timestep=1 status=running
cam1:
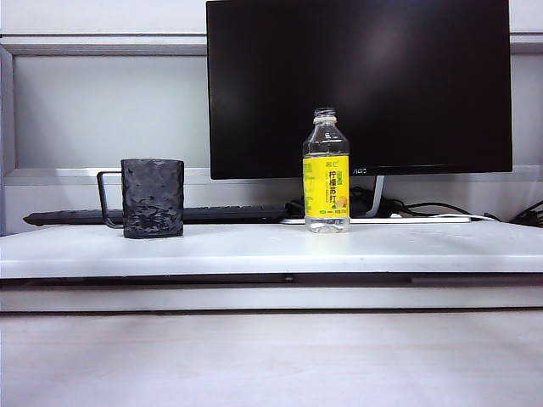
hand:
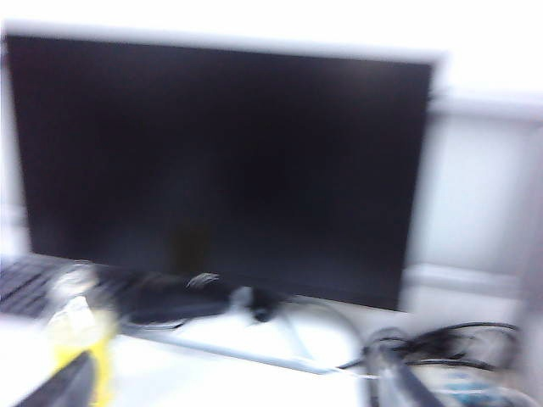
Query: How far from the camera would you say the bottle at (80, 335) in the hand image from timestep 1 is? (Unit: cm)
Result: 36.8 cm
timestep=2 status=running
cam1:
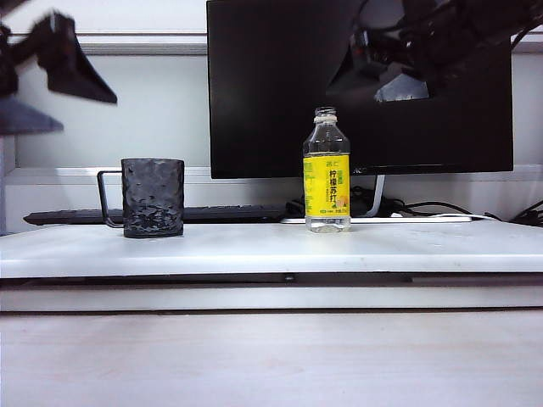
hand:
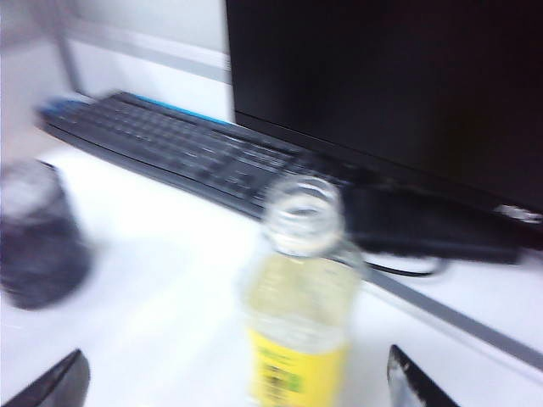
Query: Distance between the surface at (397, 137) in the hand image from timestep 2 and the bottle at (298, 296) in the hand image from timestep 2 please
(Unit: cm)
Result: 18.0 cm
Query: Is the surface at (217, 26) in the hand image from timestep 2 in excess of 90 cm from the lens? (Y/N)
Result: N
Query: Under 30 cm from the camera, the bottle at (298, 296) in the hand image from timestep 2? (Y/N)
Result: Y
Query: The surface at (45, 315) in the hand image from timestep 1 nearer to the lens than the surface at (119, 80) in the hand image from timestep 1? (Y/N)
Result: N
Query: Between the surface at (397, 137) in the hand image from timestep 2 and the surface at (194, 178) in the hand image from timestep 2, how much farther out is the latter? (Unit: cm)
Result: 12.6 cm
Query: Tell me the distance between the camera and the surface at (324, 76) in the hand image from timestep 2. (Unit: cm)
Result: 31.0 cm
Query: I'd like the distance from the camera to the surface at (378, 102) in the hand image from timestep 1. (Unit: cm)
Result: 43.6 cm
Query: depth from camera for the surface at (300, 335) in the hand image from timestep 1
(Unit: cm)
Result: 59.8 cm
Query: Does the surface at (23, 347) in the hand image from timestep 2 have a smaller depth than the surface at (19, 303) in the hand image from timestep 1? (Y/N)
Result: Y
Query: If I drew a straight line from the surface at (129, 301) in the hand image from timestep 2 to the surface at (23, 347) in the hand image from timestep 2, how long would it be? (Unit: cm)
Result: 7.9 cm
